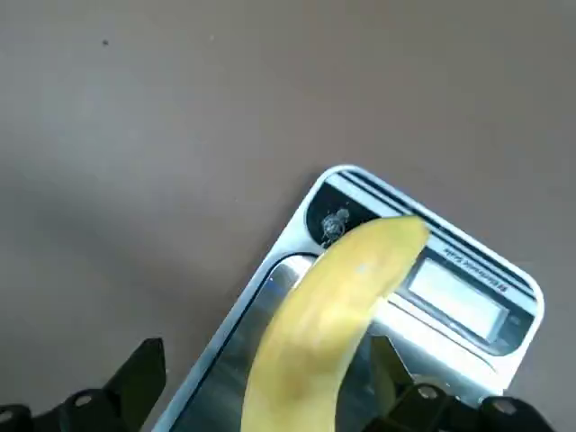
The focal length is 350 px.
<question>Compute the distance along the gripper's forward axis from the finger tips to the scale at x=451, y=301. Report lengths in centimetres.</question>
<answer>3.5 cm forward.</answer>
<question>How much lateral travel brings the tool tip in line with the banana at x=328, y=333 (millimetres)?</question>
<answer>Around 25 mm to the right.</answer>
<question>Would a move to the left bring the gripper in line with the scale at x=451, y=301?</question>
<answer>no</answer>
